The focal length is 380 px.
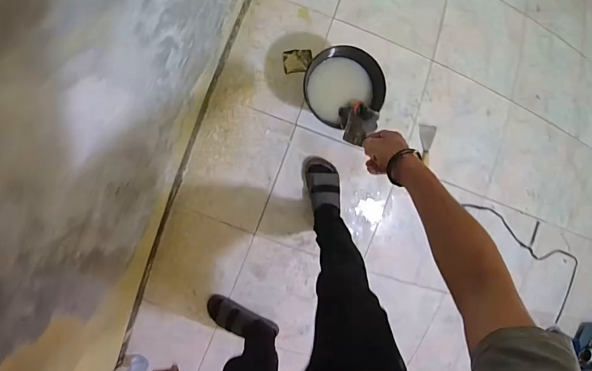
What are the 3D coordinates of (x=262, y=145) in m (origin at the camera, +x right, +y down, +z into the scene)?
(-0.109, -0.130, 1.238)

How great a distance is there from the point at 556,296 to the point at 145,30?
1891 millimetres

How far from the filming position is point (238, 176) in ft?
4.086

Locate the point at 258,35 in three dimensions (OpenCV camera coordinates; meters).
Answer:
(-0.121, -0.504, 1.213)

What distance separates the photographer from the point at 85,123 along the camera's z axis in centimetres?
41.0

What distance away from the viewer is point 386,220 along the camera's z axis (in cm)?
132.7

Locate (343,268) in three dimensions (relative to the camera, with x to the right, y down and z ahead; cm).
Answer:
(10.6, 18.5, 82.8)

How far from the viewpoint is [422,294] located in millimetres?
1316

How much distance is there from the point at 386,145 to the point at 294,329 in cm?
93.4

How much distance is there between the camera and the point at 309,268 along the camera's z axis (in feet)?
4.249

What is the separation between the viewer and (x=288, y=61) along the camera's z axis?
47.59 inches

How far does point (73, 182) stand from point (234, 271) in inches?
35.63

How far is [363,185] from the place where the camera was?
1296 millimetres

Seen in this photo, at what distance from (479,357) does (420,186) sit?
301 millimetres

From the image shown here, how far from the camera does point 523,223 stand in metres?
1.352

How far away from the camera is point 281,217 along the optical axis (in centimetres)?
128.1
